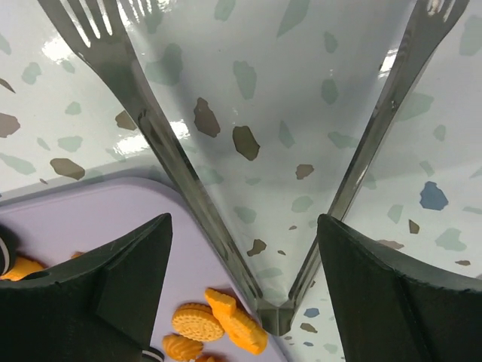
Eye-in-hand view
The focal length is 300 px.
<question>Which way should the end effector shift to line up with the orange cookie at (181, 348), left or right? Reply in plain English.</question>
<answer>For alignment with the orange cookie at (181, 348), the direction of travel is left.</answer>
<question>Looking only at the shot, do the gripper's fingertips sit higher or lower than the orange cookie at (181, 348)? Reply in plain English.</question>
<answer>In the shot, the gripper's fingertips appear higher than the orange cookie at (181, 348).</answer>
